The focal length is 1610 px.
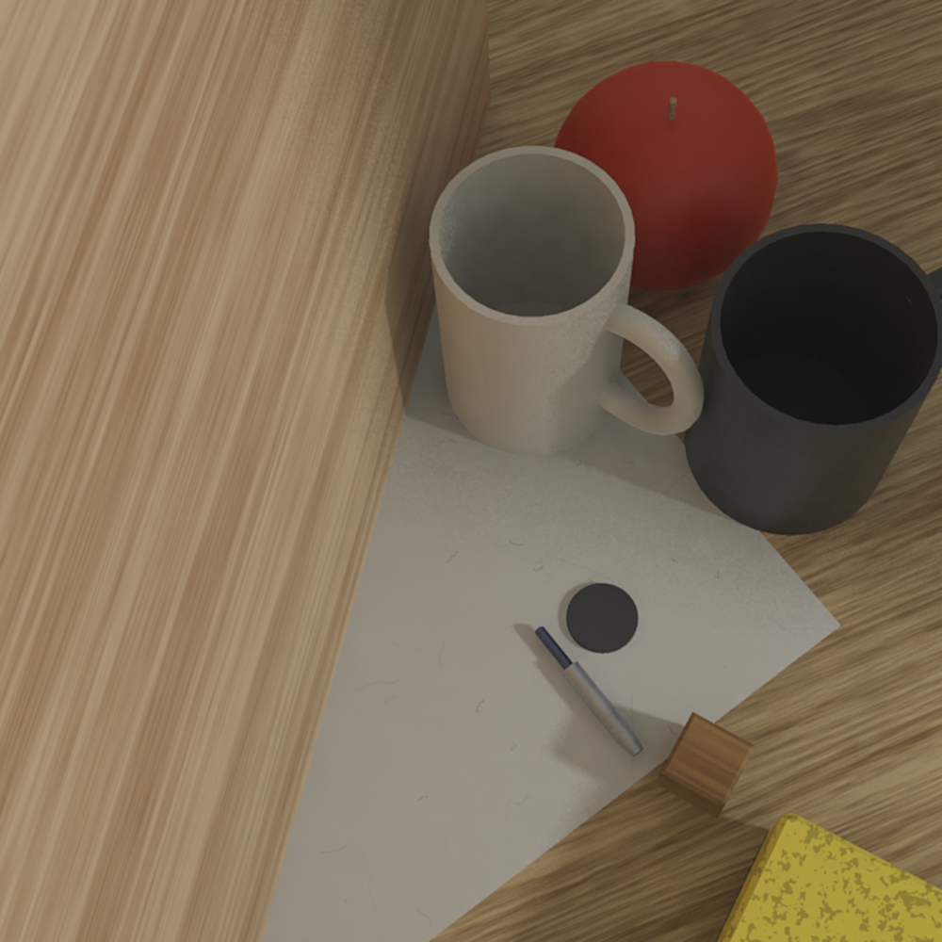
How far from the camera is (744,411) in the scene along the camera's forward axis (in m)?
0.508

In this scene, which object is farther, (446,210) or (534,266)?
(534,266)

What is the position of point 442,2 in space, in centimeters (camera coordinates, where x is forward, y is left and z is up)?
(51.5, 0.9, 15.0)

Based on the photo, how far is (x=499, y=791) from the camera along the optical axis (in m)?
0.553

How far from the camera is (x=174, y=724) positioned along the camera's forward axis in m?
0.375

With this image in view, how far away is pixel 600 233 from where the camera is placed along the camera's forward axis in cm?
54.6

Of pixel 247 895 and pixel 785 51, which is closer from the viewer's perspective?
pixel 247 895

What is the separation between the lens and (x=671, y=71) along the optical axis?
1.882 ft

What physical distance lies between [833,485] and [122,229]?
32.1cm

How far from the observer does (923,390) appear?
1.639 ft

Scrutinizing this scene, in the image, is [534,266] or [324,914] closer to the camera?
[324,914]

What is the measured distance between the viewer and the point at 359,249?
468 mm

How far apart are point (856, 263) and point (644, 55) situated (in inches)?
6.83

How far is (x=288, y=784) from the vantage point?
1.730ft

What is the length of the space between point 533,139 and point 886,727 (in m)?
0.269

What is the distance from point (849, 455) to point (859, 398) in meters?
0.090

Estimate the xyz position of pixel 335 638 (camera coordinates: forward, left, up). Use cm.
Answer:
(55.8, 4.7, -5.8)
